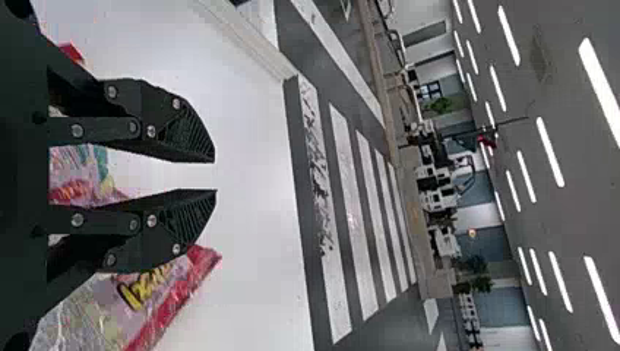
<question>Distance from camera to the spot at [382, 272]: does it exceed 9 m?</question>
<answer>nope</answer>
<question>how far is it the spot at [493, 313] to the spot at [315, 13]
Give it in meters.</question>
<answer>Just about 13.54 m.</answer>
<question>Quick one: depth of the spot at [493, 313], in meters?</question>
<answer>Roughly 12.57 m.</answer>
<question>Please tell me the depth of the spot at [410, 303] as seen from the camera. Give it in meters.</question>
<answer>Approximately 4.89 m.</answer>
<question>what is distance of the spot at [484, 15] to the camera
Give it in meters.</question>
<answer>The spot at [484, 15] sits about 7.48 m away.</answer>
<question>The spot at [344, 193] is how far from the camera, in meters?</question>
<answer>It's 3.24 m away.</answer>
